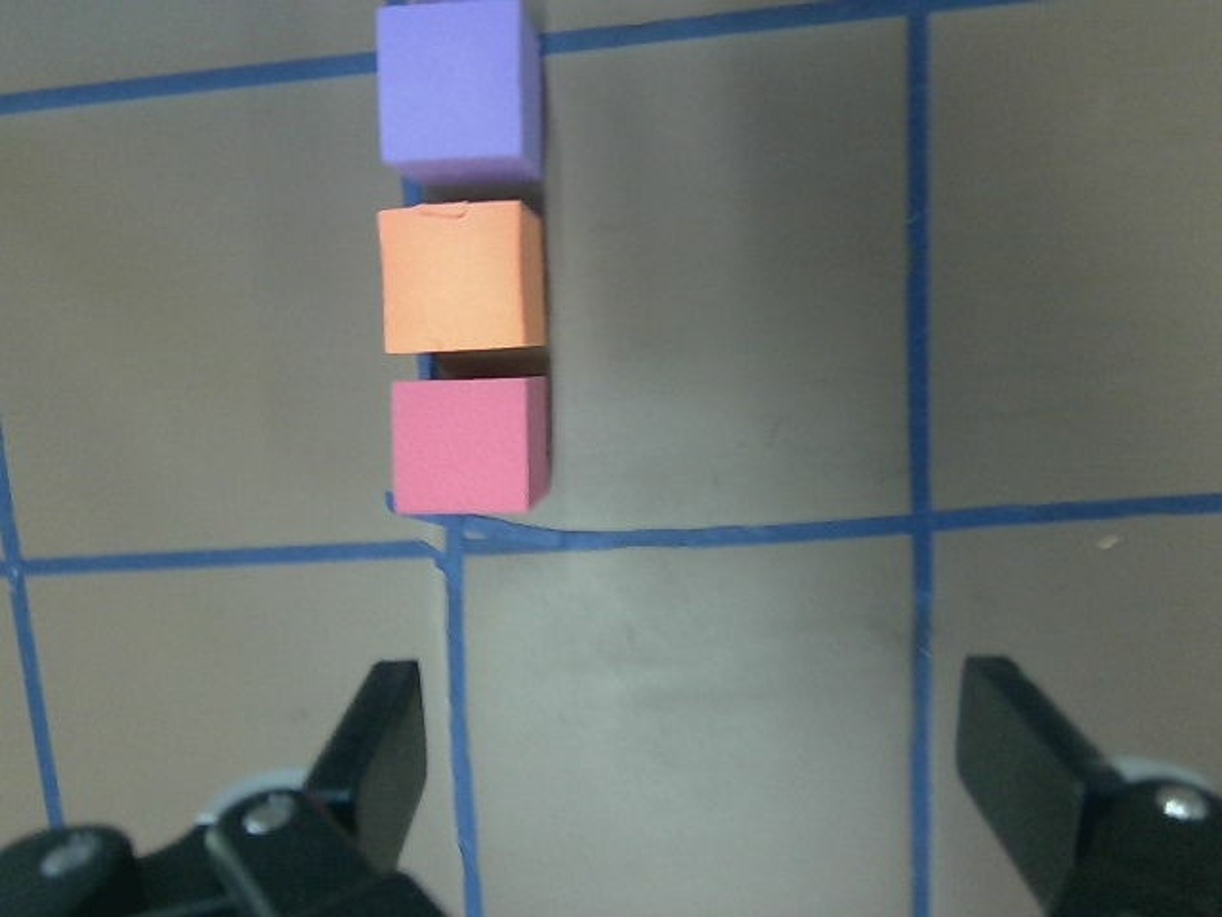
At what distance from the camera does the orange block near (461, 262) appear? Answer in a sentence.
Answer: The orange block near (461, 262) sits 37.9 centimeters from the camera.
Judging by the image, how wide do you think the orange block near (461, 262) is? Answer in a sentence.
Answer: The physical width of the orange block near (461, 262) comes out to 7.3 centimeters.
Give me the depth of the purple block near (461, 67). Answer in a sentence.
Answer: Looking through the camera, the purple block near (461, 67) is about 36.4 centimeters away.
